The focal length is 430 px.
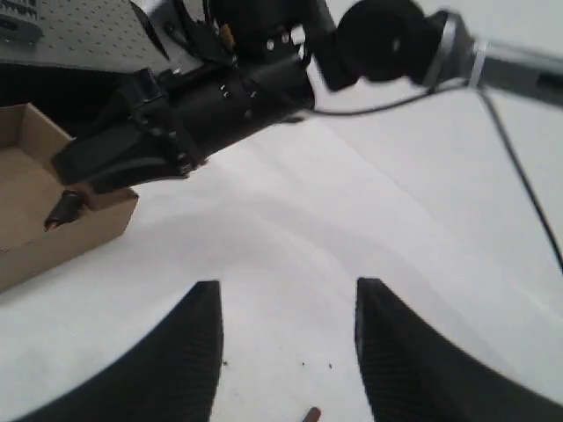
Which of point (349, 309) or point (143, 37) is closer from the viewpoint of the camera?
point (349, 309)

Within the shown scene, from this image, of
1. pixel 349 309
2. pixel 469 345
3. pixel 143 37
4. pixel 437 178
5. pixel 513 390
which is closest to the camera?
pixel 513 390

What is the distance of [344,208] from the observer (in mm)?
693

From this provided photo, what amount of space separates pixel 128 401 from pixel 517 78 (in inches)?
13.30

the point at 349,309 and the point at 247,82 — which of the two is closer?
the point at 247,82

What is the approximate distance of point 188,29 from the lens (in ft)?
1.01

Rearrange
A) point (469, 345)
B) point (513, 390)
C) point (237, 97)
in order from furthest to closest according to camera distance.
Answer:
point (469, 345) > point (237, 97) > point (513, 390)

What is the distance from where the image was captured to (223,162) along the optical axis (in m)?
0.62

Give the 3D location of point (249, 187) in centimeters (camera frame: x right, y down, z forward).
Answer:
(-4.5, -0.6, 59.9)

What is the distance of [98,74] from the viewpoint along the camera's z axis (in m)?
0.53

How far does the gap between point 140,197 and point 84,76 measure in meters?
0.17

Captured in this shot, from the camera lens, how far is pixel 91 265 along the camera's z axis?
37.3 centimetres

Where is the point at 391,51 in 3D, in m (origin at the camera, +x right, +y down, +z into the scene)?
(0.078, -0.101, 0.311)

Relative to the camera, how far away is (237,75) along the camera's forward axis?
0.30m

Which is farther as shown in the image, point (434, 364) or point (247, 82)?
point (247, 82)

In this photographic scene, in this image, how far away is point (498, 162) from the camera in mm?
725

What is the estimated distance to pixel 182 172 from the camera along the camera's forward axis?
32.5 centimetres

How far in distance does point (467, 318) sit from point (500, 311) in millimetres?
107

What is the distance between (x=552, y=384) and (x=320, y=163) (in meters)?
0.47

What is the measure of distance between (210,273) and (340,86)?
0.733 feet

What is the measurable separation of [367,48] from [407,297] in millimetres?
375

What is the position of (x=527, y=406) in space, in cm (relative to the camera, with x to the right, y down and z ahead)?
(3.5, 3.0, 6.2)

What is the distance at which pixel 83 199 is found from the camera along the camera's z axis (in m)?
0.41
